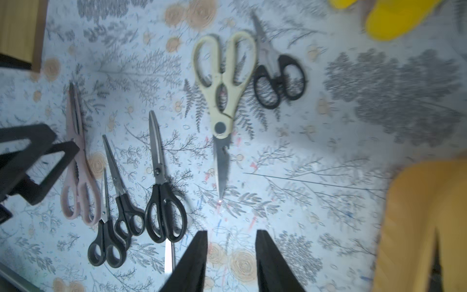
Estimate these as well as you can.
> left/right distance from the fingertips to the pale pink scissors at pixel column 76, row 180
A rough figure will do.
Left: 0.25 m
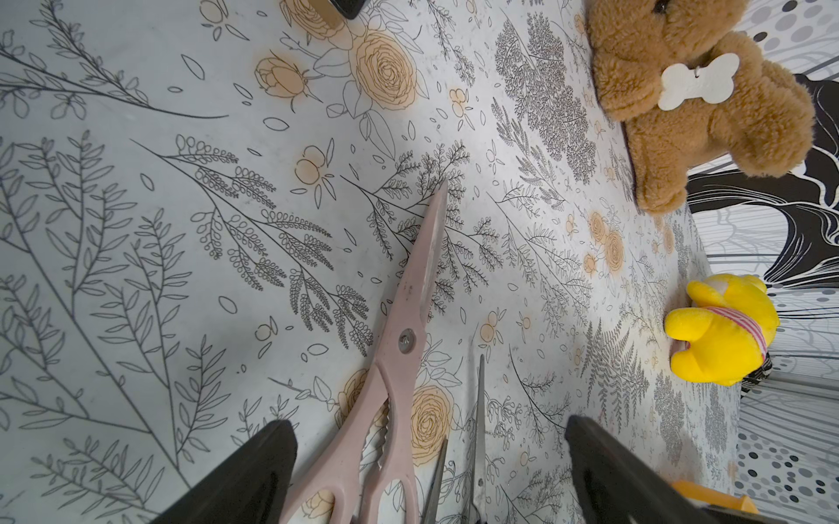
> left/right distance from the fingertips to the brown teddy at pixel column 648, row 35
A rough figure will do.
Right: 0.20 m
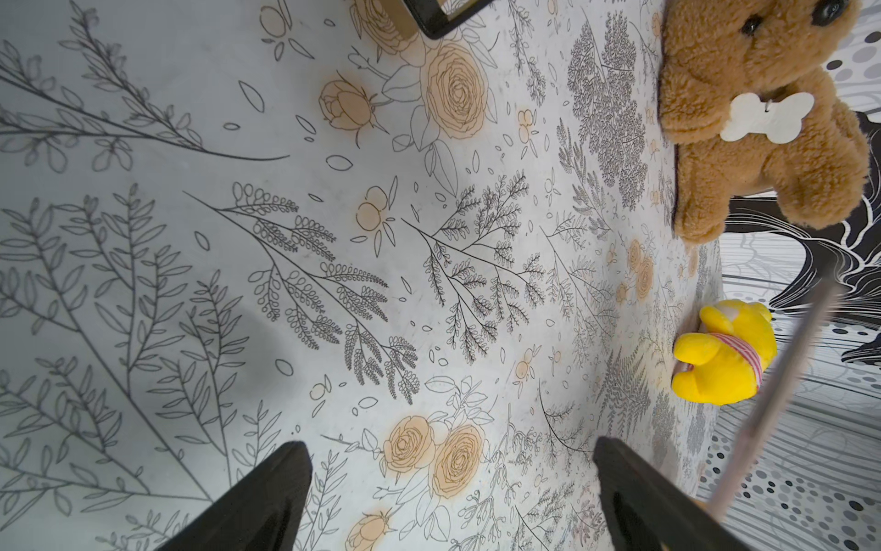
> left/right distance from the fingertips to the brown teddy at pixel column 738, row 47
A rough figure will do.
Right: 0.23 m
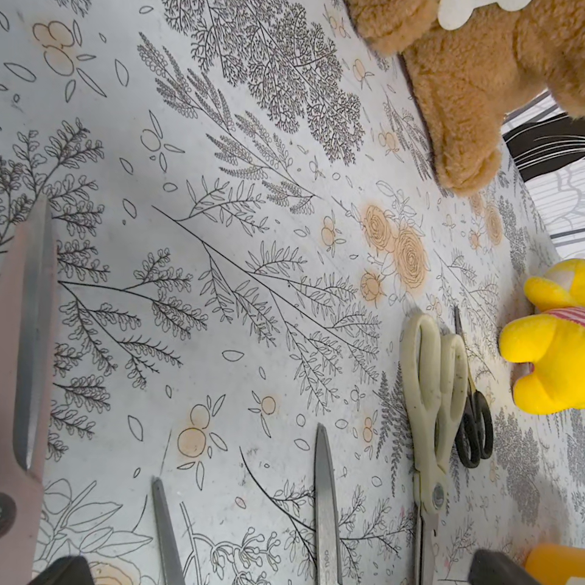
> left/right distance from the fingertips to the dark blue scissors at pixel column 475, row 436
A rough figure will do.
Right: 0.16 m
